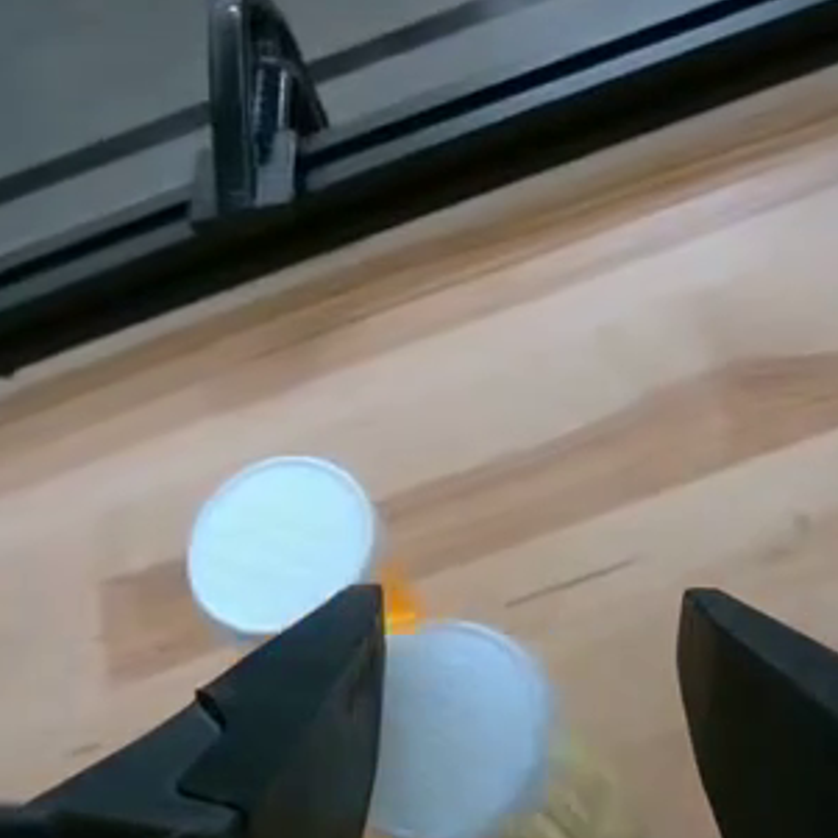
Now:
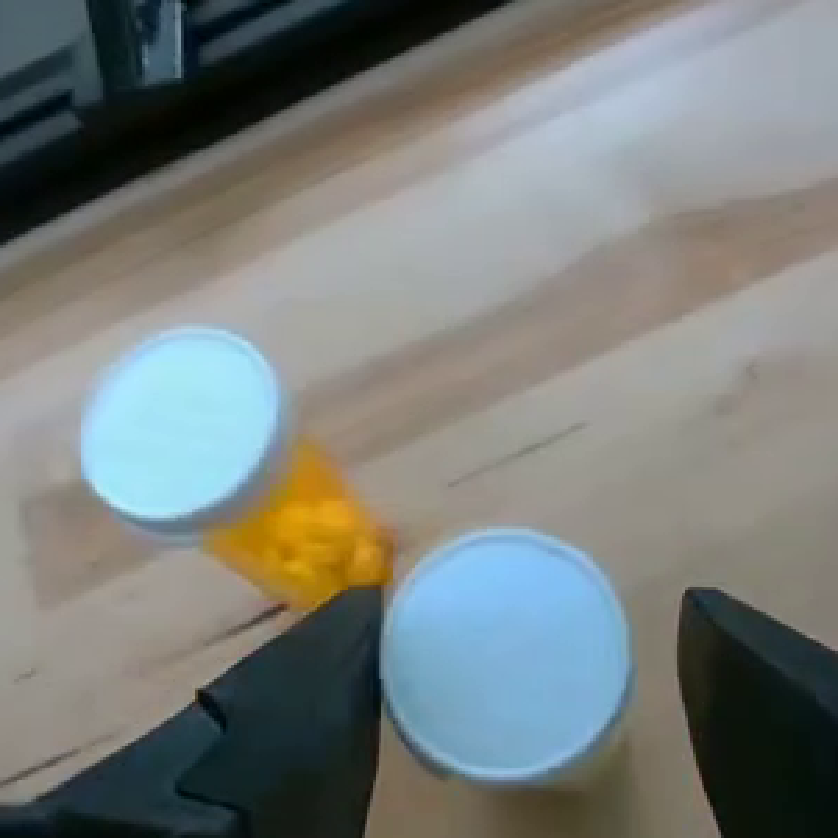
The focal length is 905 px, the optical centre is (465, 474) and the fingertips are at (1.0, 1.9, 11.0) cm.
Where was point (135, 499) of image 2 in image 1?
[234, 613]
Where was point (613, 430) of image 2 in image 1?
[669, 566]
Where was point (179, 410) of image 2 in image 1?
[280, 533]
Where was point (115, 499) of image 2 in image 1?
[216, 611]
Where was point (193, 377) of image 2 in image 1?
[293, 503]
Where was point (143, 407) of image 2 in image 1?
[246, 528]
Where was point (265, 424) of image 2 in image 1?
[360, 554]
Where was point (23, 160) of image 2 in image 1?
[141, 260]
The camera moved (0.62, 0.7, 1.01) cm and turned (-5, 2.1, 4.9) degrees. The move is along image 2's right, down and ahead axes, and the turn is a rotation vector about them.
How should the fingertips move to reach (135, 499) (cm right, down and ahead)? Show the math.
Match in image 1: (234, 613)
Lens distortion: small
Corrected for the turn = (234, 613) rotated by (5, -2.1, -4.9) degrees = (210, 555)
Parallax in x = 210 − 135 = 75 px
Pixels from centre = 210 − 465 = -255 px
Depth = (focal length × move right − pixels from centre × move ahead) ÷ parallax = (905 × 0.62 − (-255) × 1.01) ÷ 75 = (561.1 − (-257.55)) ÷ 75 = 818.65 ÷ 75 = 10.9 cm
Right of the camera = (x − centre x) × depth ÷ focal length = (135 − 465) × 10.9 ÷ 905 = -4.0 cm
Down from the camera = (y − centre y) × depth ÷ focal length = (499 − 474) × 10.9 ÷ 905 = 0.3 cm
From the fingertips = (right, down, depth) − fingertips = (-4.0, 0.3, 10.9) − (1.0, 1.9, 11.0) = (-5.0, -1.6, -0.1) cm
Between the fingers? no
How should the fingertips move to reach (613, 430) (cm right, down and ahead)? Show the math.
Match in image 1: (669, 566)
Lens distortion: small
Corrected for the turn = (669, 566) rotated by (5, -2.1, -4.9) degrees = (637, 470)
Parallax in y = 470 − 430 = 40 px
Pixels from centre = 470 − 474 = -4 px
Depth = (focal length × move down − pixels from centre × move ahead) ÷ parallax = (905 × 0.7 − (-4) × 1.01) ÷ 40 = (633.5 − (-4.04)) ÷ 40 = 637.54 ÷ 40 = 15.9 cm
Right of the camera = (x − centre x) × depth ÷ focal length = (613 − 465) × 15.9 ÷ 905 = 2.6 cm
Down from the camera = (y − centre y) × depth ÷ focal length = (430 − 474) × 15.9 ÷ 905 = -0.8 cm
From the fingertips = (right, down, depth) − fingertips = (2.6, -0.8, 15.9) − (1.0, 1.9, 11.0) = (1.6, -2.7, 4.9) cm
Between the fingers? no
